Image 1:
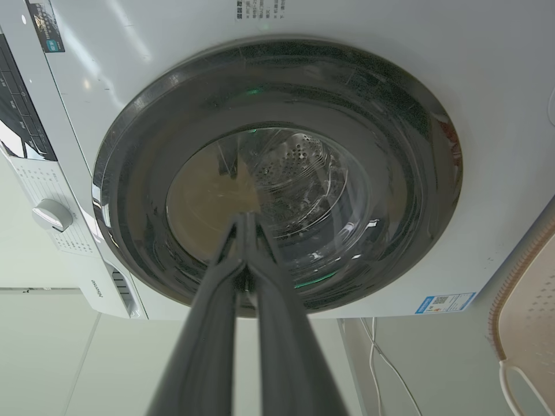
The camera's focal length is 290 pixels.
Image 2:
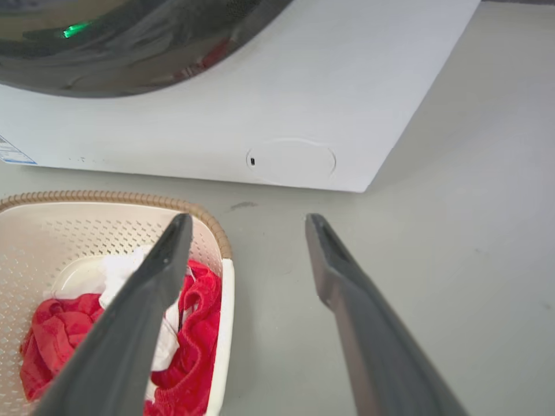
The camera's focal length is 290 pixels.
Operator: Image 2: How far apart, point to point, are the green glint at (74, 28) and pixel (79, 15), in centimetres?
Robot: 1.2 centimetres.
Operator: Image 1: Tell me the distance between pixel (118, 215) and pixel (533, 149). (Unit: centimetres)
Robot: 58.2 centimetres.
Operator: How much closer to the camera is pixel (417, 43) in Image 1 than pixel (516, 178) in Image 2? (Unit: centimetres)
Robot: 14.3 centimetres.
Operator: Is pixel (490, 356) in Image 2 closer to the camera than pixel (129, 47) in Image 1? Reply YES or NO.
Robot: NO.
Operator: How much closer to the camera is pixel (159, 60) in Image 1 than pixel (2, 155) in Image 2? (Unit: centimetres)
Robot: 14.4 centimetres.
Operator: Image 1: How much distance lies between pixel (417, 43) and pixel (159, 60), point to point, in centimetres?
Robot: 27.3 centimetres.
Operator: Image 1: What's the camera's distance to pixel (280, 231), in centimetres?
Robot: 51.9 centimetres.
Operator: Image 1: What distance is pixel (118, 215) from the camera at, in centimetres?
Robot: 36.4 centimetres.
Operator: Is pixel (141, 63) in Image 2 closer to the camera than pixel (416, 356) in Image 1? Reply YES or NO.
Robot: YES.
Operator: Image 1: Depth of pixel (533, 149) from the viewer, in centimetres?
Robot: 42.7 centimetres.
